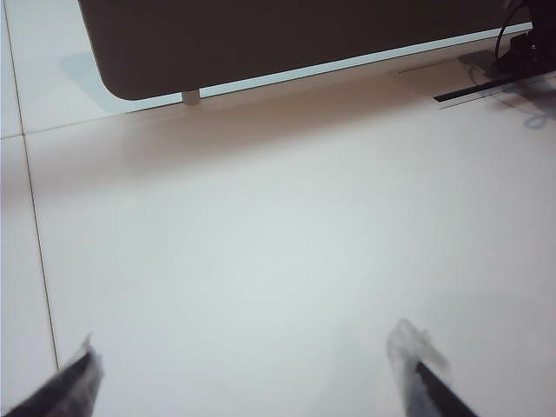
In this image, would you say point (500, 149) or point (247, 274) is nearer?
point (247, 274)

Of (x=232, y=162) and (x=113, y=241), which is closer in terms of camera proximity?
(x=113, y=241)

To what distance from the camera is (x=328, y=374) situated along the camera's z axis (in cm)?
28.9

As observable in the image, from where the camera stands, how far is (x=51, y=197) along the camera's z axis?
0.396 meters

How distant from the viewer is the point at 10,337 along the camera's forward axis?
11.60 inches

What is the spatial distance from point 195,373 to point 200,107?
35.3cm

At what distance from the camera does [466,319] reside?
1.075ft

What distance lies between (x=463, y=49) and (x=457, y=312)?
54.2 centimetres

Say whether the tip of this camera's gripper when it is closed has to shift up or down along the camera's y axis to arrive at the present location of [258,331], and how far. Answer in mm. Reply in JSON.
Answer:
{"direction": "down", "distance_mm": 58}

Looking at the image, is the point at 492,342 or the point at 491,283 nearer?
the point at 492,342

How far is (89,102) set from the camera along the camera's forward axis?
0.518m

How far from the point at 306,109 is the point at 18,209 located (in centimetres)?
35.2

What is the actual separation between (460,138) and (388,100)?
0.115 meters

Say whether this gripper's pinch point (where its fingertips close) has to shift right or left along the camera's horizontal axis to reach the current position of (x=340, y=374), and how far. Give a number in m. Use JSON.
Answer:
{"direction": "right", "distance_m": 0.050}

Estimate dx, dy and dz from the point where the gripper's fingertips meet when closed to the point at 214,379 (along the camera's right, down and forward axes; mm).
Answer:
(-42, 83, 187)

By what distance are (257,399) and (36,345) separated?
16.9 cm

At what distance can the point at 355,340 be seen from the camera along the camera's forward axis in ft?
1.014

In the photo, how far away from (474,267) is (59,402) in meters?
0.361

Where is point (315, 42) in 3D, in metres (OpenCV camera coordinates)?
(0.041, -0.228, 0.539)

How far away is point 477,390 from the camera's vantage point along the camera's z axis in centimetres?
28.7

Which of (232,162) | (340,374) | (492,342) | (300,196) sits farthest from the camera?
(232,162)

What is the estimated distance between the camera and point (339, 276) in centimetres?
34.9

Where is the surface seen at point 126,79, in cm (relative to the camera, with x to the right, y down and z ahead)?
(-18.5, -15.1, 46.1)

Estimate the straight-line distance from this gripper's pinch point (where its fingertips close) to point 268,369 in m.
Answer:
0.210

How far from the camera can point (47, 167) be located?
42.7 cm

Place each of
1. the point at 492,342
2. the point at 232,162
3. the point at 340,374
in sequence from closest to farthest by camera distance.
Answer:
the point at 340,374, the point at 492,342, the point at 232,162

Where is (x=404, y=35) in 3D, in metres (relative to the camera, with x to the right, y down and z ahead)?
(0.181, -0.265, 0.602)
